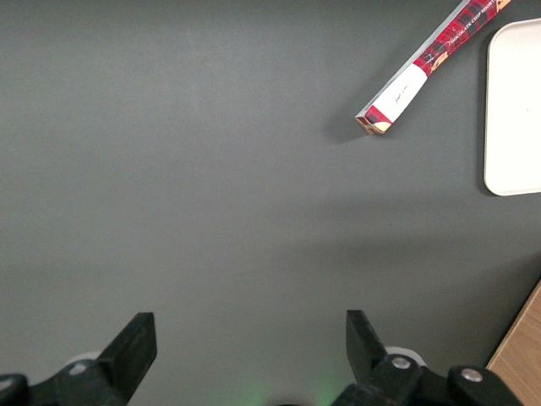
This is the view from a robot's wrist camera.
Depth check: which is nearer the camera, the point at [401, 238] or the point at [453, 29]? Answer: point at [453, 29]
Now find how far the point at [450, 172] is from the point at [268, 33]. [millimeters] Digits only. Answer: 375
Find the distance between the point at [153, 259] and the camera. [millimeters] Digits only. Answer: 597
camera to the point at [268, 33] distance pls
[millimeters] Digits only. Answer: 501
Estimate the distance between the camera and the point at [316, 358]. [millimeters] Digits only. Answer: 654
